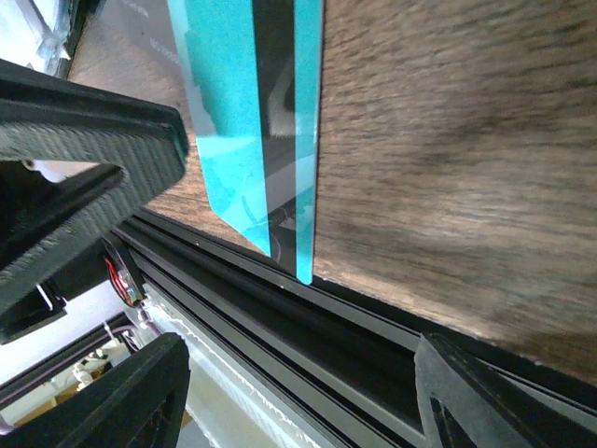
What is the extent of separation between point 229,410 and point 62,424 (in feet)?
1.060

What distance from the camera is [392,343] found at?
4.55 inches

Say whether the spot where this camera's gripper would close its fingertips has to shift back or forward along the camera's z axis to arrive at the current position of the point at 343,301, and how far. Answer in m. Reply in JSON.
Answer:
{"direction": "forward", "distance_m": 0.028}

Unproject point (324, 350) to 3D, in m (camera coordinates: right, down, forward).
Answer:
(0.011, 0.048, 0.139)

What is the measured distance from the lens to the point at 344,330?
5.26 inches

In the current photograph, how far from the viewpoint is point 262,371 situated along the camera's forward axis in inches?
8.04

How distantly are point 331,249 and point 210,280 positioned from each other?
0.416 feet

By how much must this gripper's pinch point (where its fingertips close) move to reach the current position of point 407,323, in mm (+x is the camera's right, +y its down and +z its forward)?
(30, -6, 8)

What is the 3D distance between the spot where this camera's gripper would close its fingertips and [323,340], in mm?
49

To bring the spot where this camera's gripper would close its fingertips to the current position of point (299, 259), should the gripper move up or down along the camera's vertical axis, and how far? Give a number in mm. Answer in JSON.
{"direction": "up", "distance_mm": 23}

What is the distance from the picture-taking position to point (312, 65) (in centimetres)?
7.2

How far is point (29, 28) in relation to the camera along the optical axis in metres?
0.165

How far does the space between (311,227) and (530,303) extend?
54 millimetres

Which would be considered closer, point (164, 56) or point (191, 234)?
point (164, 56)

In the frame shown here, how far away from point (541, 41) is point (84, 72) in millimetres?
208

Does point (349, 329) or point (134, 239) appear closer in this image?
point (349, 329)

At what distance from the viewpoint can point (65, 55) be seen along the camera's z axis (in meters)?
0.182

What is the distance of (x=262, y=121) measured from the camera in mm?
94

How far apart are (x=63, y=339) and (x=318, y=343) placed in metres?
0.722

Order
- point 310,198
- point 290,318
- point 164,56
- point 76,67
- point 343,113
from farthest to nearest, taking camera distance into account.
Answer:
point 76,67, point 290,318, point 164,56, point 310,198, point 343,113

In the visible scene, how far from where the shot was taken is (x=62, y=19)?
0.147 m

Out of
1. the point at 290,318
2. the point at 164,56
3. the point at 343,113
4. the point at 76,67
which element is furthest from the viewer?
the point at 76,67

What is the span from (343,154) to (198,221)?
4.13 inches

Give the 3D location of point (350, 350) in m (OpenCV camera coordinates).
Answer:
(0.020, 0.046, 0.132)

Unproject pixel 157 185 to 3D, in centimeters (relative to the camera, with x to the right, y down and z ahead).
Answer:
(-3.9, -1.1, 10.3)

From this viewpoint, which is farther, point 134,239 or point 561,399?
point 134,239

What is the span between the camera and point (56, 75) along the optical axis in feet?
0.671
